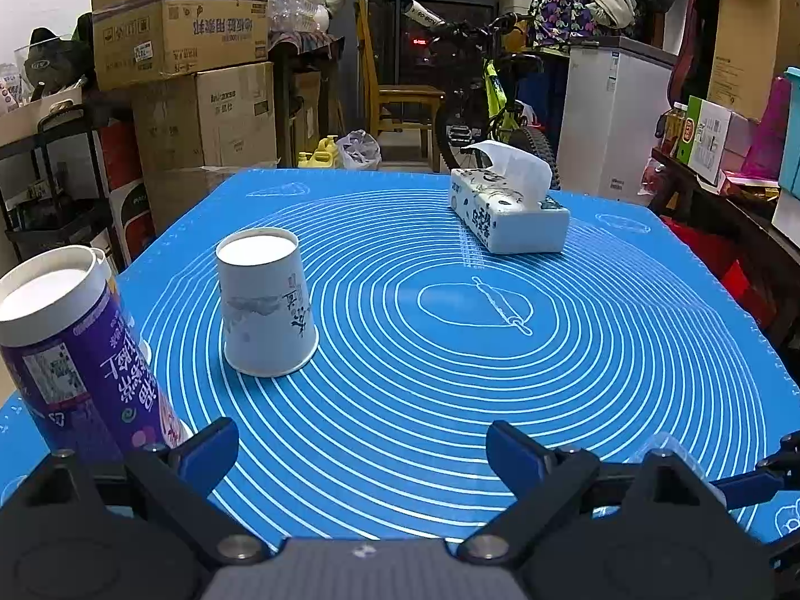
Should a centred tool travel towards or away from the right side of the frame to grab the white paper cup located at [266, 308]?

Away from

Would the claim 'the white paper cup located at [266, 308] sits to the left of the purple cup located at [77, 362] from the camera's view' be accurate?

No

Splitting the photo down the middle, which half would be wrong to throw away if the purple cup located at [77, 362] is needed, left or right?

Left

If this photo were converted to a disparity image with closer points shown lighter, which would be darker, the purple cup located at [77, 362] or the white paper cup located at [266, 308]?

The white paper cup

